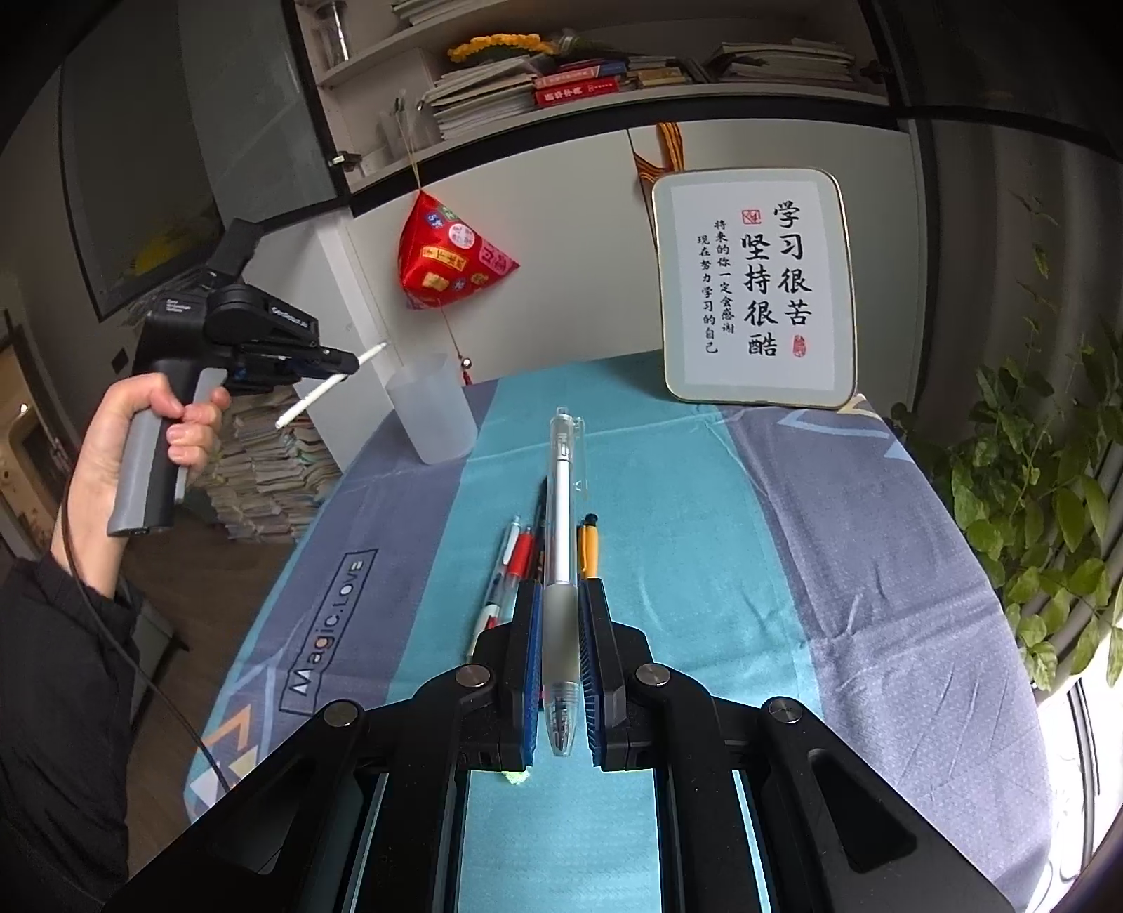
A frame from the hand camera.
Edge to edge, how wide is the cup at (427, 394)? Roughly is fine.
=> 7 centimetres
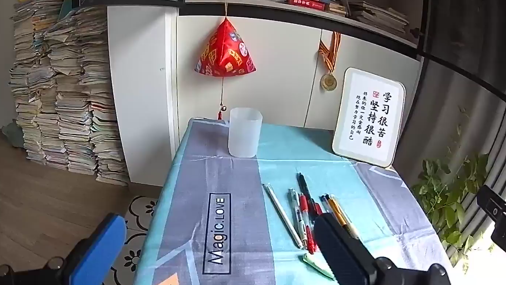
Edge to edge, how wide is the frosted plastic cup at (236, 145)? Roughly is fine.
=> 7 centimetres
